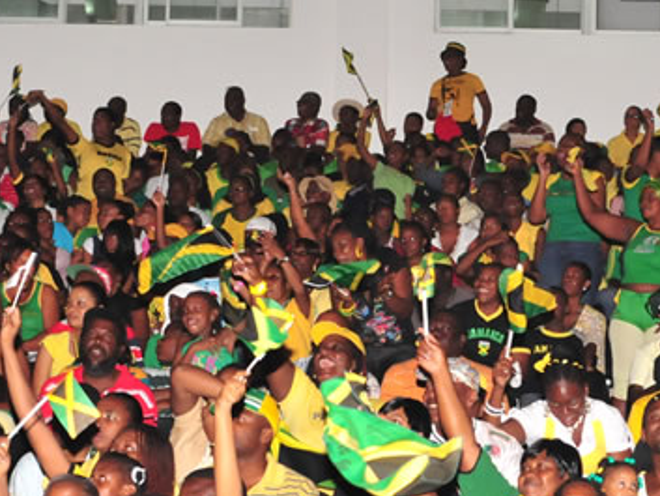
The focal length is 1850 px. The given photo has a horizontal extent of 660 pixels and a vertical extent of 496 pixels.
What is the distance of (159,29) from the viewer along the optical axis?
59.3 ft

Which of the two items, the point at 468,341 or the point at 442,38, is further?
the point at 442,38

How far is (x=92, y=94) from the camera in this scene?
17.9 meters

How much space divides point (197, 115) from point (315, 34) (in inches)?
53.9

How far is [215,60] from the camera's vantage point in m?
18.0

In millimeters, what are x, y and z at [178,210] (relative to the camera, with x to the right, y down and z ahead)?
(-1053, -259, 13052)

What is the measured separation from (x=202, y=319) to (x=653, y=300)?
3072 mm

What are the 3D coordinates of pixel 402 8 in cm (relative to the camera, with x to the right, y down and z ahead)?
(71, -231, 1794)

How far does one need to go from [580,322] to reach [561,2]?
25.2ft

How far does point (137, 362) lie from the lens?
10327mm

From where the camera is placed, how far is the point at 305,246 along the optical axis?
441 inches

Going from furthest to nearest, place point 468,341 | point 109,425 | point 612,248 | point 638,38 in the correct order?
point 638,38 > point 612,248 > point 468,341 > point 109,425

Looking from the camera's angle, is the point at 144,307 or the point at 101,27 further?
the point at 101,27

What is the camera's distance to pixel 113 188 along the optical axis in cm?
1357

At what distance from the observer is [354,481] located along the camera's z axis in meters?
5.53

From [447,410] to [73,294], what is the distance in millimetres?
3825

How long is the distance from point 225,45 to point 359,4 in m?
1.36

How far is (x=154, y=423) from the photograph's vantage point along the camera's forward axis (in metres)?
8.21

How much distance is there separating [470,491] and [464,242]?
17.7 feet

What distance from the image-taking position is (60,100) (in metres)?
17.1

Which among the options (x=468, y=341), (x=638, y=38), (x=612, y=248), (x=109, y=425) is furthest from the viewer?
(x=638, y=38)

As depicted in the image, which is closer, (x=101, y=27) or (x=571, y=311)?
(x=571, y=311)

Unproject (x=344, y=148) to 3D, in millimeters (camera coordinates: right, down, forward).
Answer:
(120, -781, 14629)
